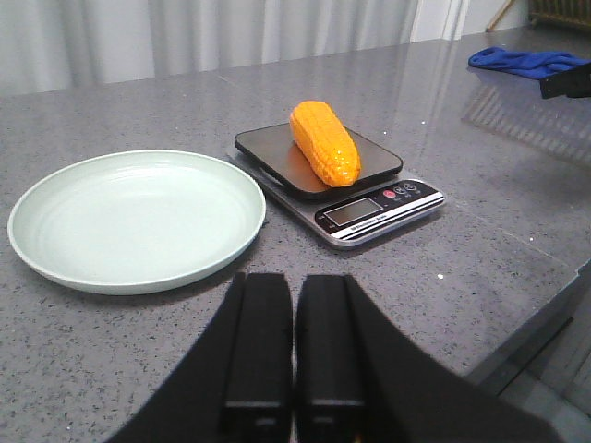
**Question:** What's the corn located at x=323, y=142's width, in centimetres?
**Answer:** 4.7 centimetres.

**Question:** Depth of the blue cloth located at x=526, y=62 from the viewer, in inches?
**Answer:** 37.3 inches.

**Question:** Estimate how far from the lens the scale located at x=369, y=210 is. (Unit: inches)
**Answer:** 16.2 inches.

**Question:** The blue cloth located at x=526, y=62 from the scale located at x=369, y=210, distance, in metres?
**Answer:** 0.739 metres.

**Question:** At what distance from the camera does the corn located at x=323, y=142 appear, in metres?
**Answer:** 0.416 metres.

